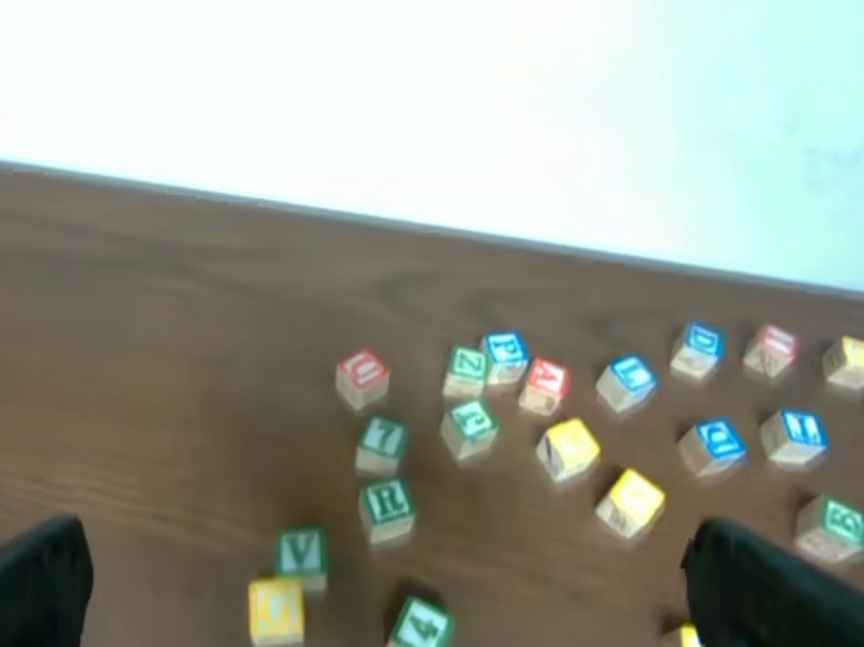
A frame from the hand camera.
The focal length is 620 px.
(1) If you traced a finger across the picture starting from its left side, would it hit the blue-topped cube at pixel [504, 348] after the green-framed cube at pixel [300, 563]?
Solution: Yes
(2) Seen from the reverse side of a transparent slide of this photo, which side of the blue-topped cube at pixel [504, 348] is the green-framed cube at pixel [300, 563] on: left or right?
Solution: Right
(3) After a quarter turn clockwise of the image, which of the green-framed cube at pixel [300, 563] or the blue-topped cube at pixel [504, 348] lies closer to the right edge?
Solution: The blue-topped cube
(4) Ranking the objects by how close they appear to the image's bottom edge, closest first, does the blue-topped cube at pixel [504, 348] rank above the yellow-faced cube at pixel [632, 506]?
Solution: No
